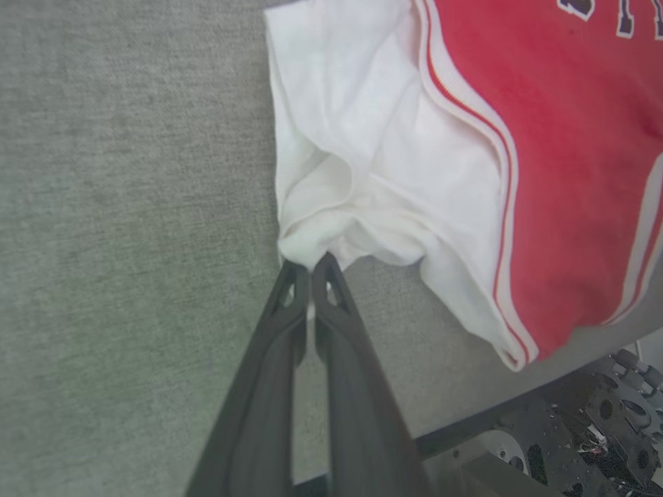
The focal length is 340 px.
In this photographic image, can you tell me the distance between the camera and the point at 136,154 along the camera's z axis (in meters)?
0.101

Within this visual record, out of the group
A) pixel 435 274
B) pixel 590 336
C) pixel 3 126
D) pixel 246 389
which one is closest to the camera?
pixel 246 389

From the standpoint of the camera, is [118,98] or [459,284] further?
[459,284]

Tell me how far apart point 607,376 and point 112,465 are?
21.50 inches

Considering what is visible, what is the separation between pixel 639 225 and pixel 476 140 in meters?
0.098

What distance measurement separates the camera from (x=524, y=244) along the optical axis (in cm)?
14.0

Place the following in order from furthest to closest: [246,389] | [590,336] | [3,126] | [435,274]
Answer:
1. [590,336]
2. [435,274]
3. [3,126]
4. [246,389]

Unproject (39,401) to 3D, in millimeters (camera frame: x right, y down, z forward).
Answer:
(-88, 46, 98)

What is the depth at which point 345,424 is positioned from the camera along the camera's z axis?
0.202ft

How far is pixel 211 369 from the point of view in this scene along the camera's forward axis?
11.4 cm

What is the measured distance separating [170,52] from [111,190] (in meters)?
0.047

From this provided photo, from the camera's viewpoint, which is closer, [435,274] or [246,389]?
[246,389]

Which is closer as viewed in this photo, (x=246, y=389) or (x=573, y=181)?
(x=246, y=389)

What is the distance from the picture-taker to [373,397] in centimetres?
6.3

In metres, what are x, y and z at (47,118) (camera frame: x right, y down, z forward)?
(-0.082, -0.038, 0.093)

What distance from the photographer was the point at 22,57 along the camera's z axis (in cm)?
9.0

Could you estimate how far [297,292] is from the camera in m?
0.085

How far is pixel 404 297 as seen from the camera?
0.135 m

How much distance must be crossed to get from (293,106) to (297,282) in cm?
5.6

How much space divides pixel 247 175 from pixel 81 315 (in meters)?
0.066

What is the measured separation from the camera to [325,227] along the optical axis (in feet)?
0.334

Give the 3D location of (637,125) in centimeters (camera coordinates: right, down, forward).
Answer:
(15.4, -6.2, 16.6)

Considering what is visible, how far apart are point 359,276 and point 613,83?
15.7 cm
